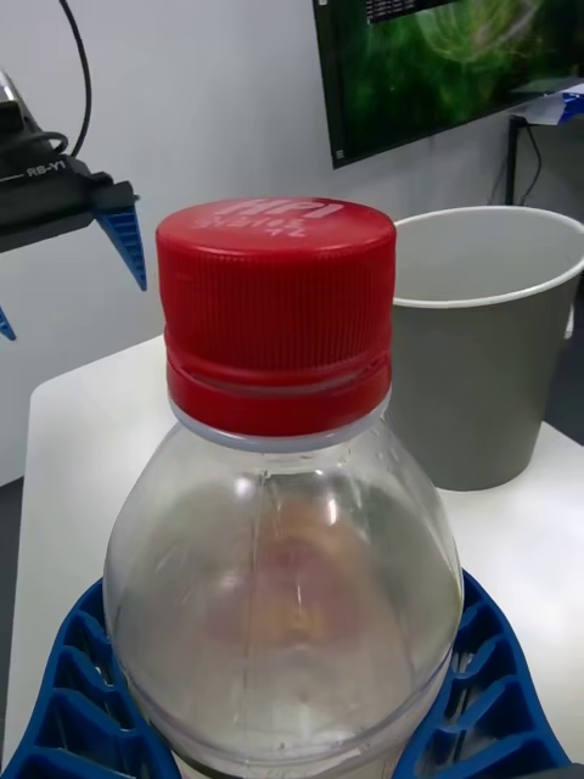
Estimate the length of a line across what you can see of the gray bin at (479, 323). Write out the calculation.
True size ≈ 28.4 cm
Edges: (479, 488), (492, 207)
Size in pixels = sqrt((492 - 479)^2 + (488 - 207)^2) = 281 px
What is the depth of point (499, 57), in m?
1.558
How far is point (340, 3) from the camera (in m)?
1.228
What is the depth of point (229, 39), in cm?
146.7
